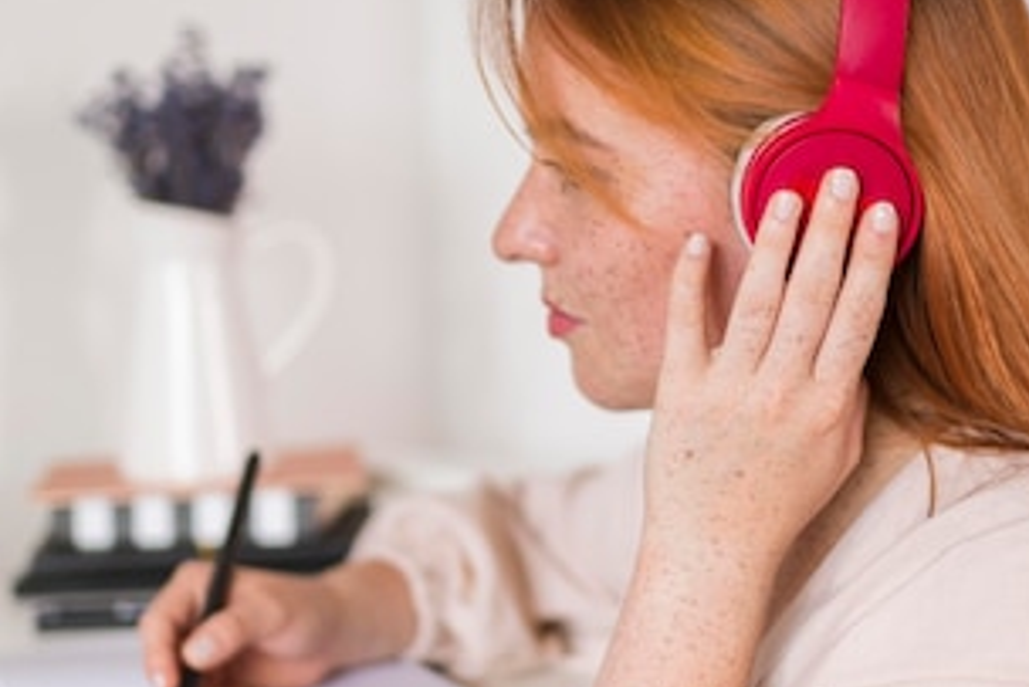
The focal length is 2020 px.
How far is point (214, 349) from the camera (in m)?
1.534
